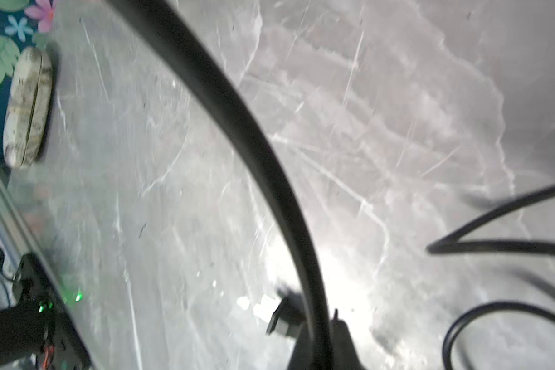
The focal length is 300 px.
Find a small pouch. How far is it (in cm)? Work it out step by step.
Location: (28, 112)
Endpoints: (17, 167), (40, 49)
Size in pixels = √((40 − 17)² + (167 − 49)²) = 120 px
True size ≈ 16.0 cm
Distance = focal length × true size / size in pixels = 300 × 16.0 / 120 = 40.0 cm
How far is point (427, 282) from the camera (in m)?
0.198
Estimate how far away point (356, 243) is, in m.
0.221
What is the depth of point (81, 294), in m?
0.391
